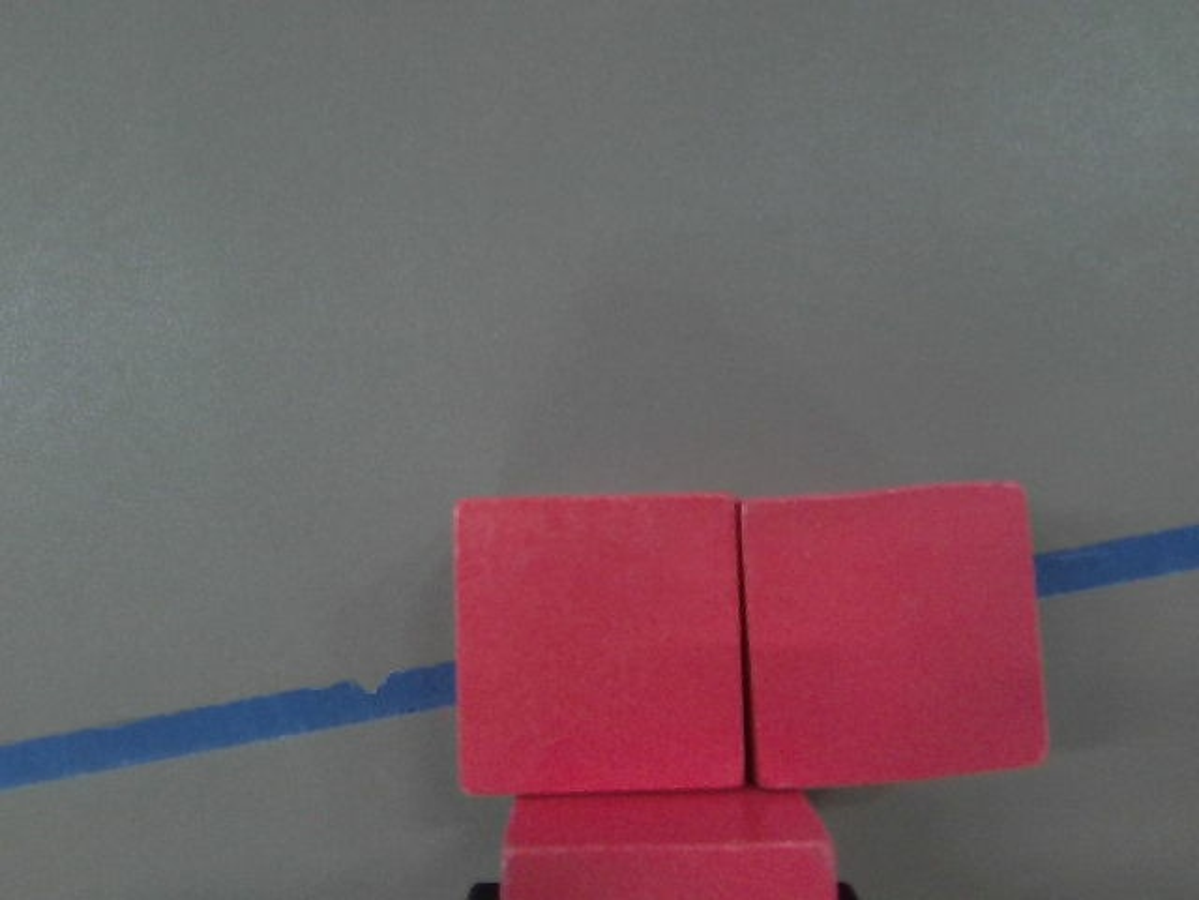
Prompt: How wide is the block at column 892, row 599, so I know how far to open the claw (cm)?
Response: Close to 5.0cm.

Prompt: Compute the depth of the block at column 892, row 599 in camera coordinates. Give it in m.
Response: Depth: 0.150m.

